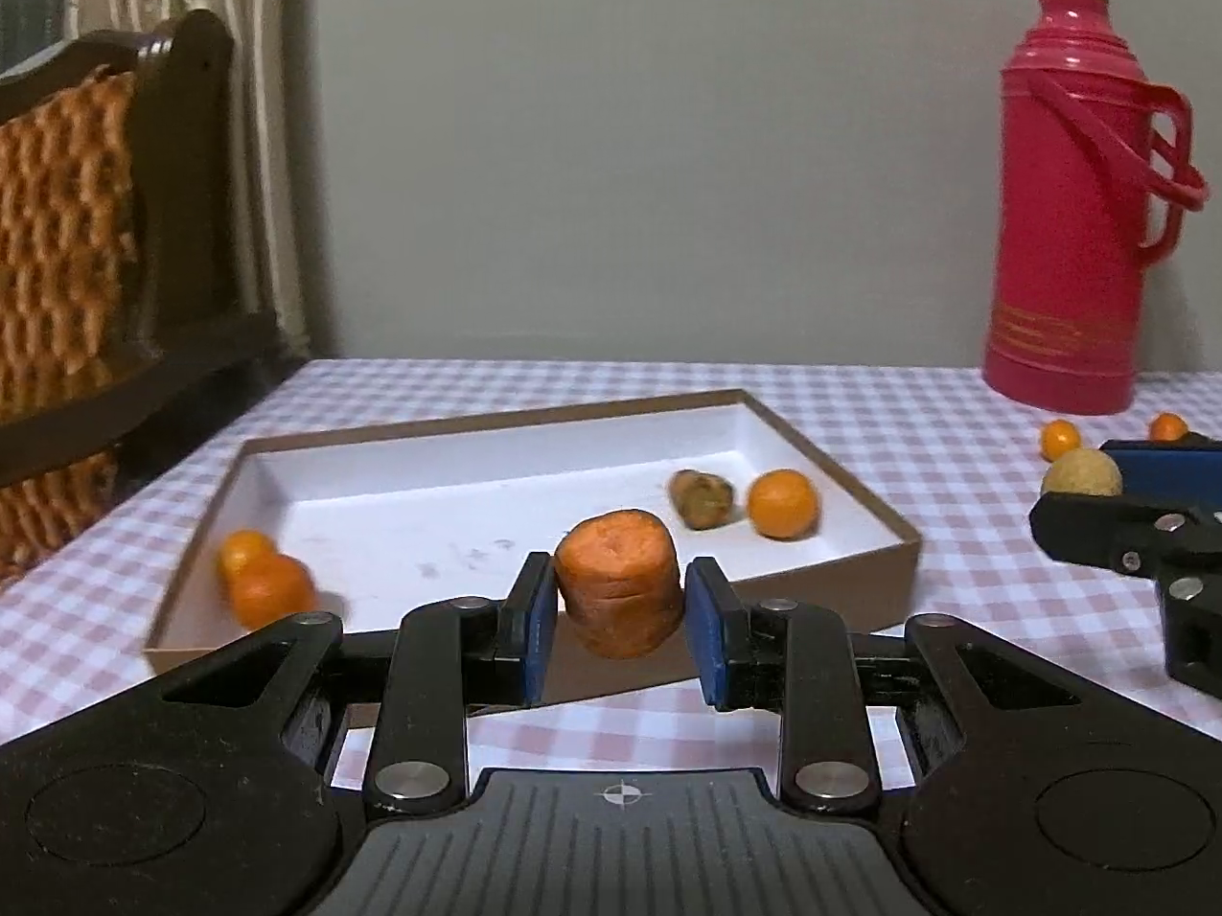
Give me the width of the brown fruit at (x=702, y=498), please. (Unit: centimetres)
about 3.6 cm
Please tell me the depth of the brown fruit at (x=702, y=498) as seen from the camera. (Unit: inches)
about 15.0 in
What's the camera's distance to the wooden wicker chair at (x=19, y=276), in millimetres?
about 562 mm
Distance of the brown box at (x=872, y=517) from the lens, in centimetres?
about 33.0 cm
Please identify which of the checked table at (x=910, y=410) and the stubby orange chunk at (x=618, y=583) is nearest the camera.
the stubby orange chunk
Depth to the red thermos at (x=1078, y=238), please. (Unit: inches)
about 19.2 in
